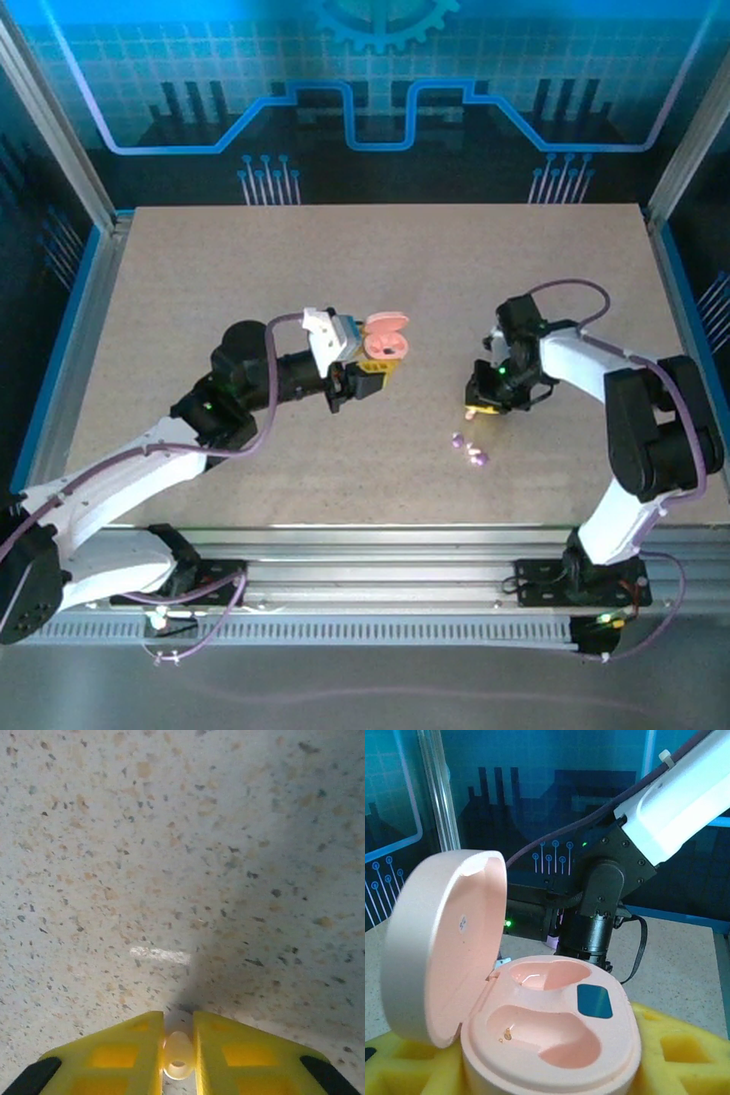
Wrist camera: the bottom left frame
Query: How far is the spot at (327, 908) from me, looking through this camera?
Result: 75mm.
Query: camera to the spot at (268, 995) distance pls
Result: 92mm.
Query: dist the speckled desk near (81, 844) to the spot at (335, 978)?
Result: 86mm.
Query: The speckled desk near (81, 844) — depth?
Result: 97mm.
